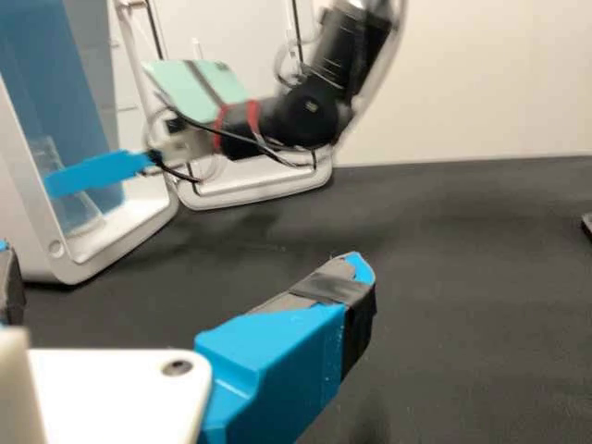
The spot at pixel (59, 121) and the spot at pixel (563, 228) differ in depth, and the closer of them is the spot at pixel (563, 228).
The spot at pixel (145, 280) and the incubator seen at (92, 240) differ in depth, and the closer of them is the spot at pixel (145, 280).
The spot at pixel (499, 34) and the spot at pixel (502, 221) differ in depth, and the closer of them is the spot at pixel (502, 221).
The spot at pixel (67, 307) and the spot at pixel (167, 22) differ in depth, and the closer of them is the spot at pixel (67, 307).
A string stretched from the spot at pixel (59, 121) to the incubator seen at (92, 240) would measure 9 inches.
